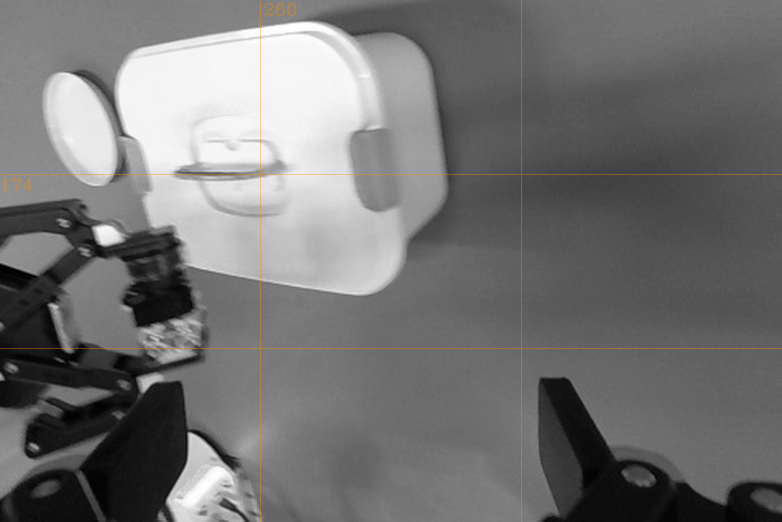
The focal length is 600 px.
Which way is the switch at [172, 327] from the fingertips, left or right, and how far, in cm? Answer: left: 11.7
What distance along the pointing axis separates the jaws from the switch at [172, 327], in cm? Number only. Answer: 17.0
